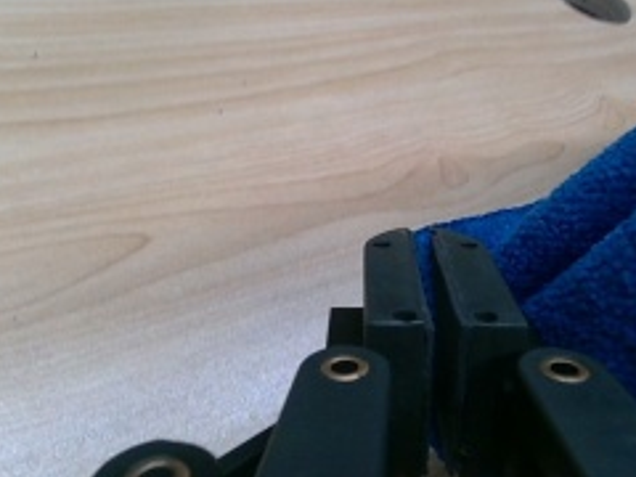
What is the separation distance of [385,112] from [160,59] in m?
0.083

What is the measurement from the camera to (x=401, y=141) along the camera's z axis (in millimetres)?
208

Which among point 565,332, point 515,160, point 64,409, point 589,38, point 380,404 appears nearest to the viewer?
point 380,404

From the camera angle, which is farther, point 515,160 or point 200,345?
point 515,160

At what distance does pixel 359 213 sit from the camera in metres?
0.182

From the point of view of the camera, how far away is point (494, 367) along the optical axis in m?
0.076

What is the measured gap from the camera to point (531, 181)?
0.686 feet

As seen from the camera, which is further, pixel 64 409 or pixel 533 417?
pixel 64 409

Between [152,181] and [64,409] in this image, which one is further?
[152,181]

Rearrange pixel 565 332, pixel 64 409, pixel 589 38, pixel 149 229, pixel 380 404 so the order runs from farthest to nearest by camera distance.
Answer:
pixel 589 38, pixel 149 229, pixel 64 409, pixel 565 332, pixel 380 404

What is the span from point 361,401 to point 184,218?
115 millimetres

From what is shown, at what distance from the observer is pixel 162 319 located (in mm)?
148

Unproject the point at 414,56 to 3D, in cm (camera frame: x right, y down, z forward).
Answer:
(4.1, -7.7, 24.3)

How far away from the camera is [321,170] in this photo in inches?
7.51

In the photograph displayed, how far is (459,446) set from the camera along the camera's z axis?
80 mm

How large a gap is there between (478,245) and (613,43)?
248mm

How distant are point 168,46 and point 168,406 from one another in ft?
0.444

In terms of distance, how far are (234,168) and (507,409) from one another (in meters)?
0.129

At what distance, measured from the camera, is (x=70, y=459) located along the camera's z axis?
0.408ft

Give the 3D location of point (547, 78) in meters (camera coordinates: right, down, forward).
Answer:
(0.105, -0.073, 0.256)

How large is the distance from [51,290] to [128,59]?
9.4 centimetres

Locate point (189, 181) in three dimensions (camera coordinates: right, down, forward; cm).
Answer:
(-3.8, -1.7, 17.7)

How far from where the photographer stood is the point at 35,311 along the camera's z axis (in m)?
0.143
